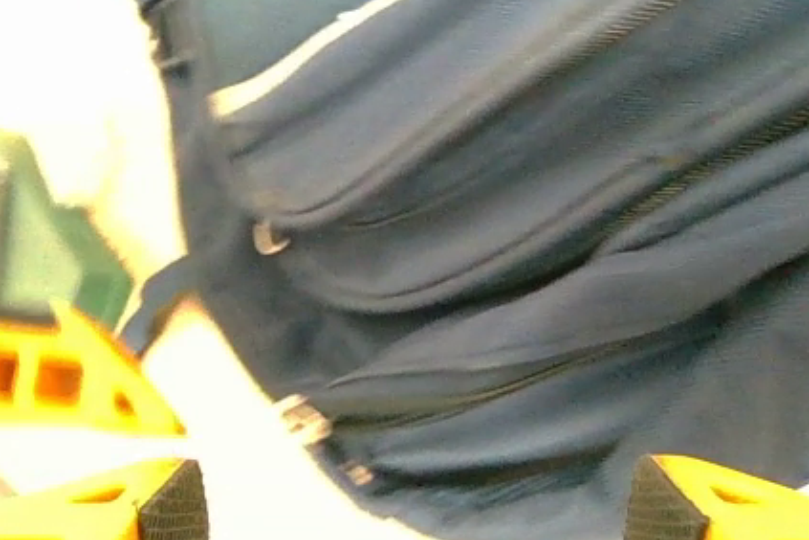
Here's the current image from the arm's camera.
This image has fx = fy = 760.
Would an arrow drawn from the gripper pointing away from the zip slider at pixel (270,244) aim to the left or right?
right
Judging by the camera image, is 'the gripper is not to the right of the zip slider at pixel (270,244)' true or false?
false
